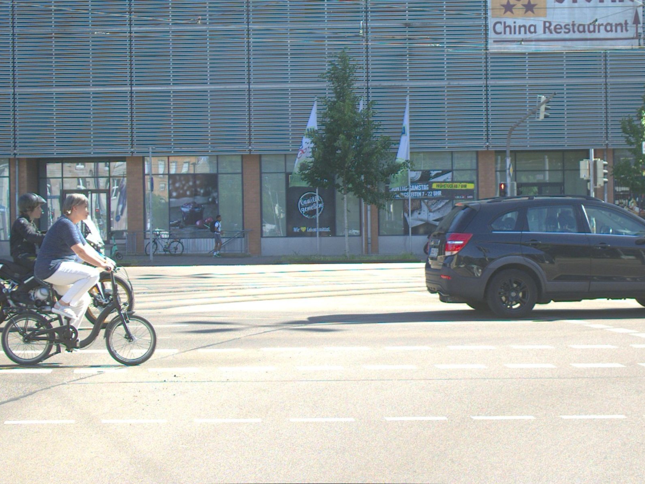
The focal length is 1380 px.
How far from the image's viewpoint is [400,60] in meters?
62.3

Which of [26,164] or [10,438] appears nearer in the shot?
[10,438]

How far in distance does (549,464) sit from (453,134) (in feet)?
178

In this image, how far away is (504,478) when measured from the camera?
8155 millimetres

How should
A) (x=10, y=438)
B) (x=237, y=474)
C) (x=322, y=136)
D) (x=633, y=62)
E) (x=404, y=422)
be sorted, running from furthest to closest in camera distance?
(x=633, y=62)
(x=322, y=136)
(x=404, y=422)
(x=10, y=438)
(x=237, y=474)

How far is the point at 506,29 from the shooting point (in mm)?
62033

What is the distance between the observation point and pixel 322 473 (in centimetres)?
829

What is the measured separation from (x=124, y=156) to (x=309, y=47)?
10.5 meters

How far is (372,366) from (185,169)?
166ft

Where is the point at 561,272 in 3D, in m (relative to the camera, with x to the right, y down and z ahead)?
(3.34, 0.42, 19.28)

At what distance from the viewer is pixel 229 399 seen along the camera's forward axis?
11267mm

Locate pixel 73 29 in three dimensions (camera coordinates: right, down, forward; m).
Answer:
(-11.37, -9.61, 62.82)

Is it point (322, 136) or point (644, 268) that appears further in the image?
point (322, 136)

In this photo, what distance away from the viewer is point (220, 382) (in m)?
12.4

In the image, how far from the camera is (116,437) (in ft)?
31.3

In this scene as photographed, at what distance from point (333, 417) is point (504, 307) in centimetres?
910

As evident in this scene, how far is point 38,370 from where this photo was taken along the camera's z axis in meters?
13.1

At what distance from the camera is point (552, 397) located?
11.6 metres

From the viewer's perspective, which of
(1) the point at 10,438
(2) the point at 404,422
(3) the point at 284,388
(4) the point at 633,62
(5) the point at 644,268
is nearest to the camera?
(1) the point at 10,438

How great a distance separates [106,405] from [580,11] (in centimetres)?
5395

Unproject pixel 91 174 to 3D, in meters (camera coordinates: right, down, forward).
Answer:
(-11.04, -3.22, 65.87)

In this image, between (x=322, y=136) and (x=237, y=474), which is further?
(x=322, y=136)

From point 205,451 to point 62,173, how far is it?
57955 mm
